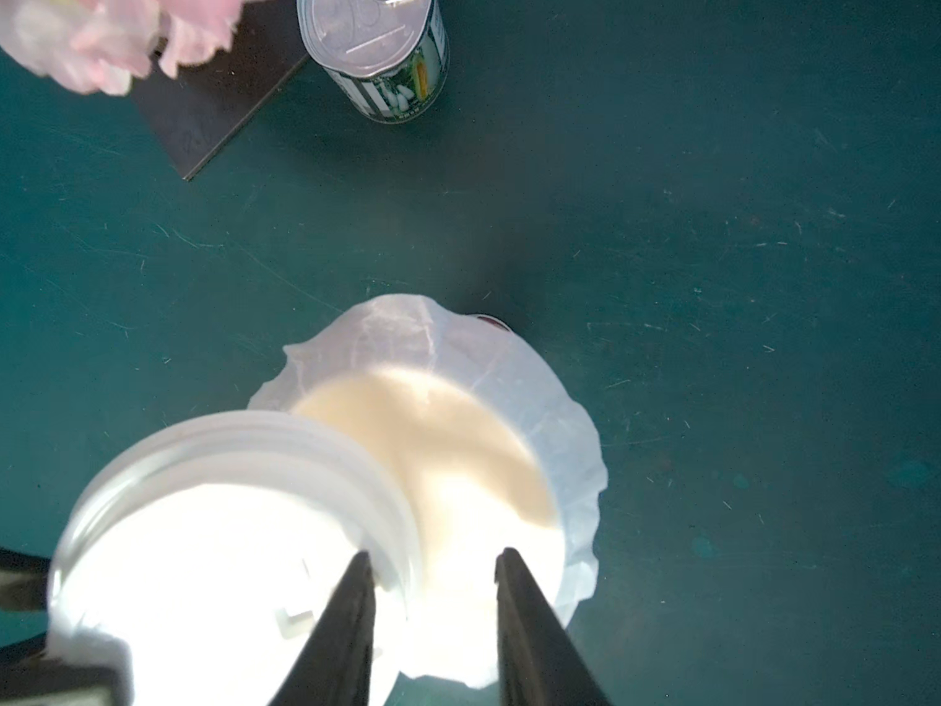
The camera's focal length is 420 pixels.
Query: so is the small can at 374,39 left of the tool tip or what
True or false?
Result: true
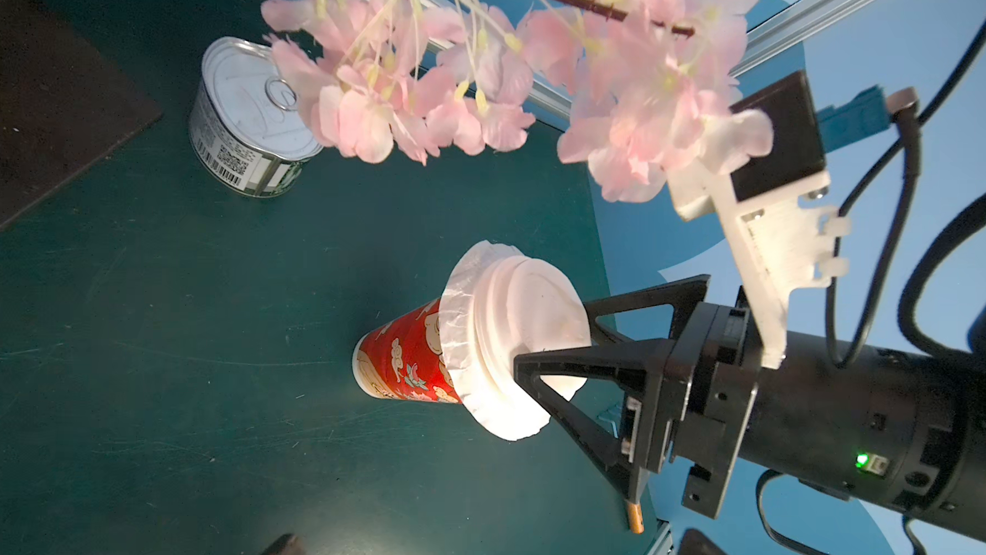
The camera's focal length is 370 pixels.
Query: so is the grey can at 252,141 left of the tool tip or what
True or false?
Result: true
